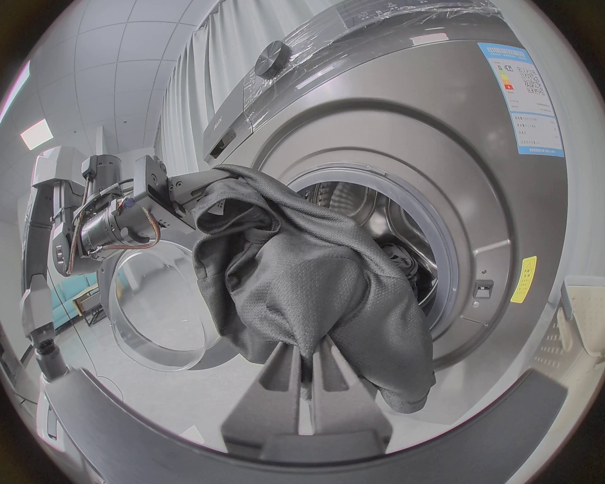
Prompt: What's the camera depth reading for the surface at column 410, row 131?
[A] 72 mm
[B] 197 mm
[C] 119 mm
[D] 325 mm
Response: [C] 119 mm

Prompt: Is the surface at column 216, row 362 or is the surface at column 323, row 106 the farther one from the camera?
[A] the surface at column 323, row 106
[B] the surface at column 216, row 362
Response: [B] the surface at column 216, row 362

Prompt: Estimate the distance between the camera and the surface at column 334, row 224.
[A] 499 mm
[B] 241 mm
[C] 117 mm
Response: [C] 117 mm

Prompt: So how far away from us is the surface at column 259, row 94 in this picture?
[A] 629 mm
[B] 182 mm
[C] 275 mm
[D] 416 mm
Response: [B] 182 mm

Prompt: the depth at the surface at column 441, row 143?
[A] 166 mm
[B] 106 mm
Response: [B] 106 mm

Prompt: Calculate the distance from the surface at column 259, row 94 to the surface at column 216, row 362.
[A] 419 mm
[B] 296 mm
[C] 593 mm
Response: [C] 593 mm

Prompt: Has the surface at column 385, row 187 got more than 240 mm of space between it and the camera?
[A] No
[B] Yes
Response: [A] No

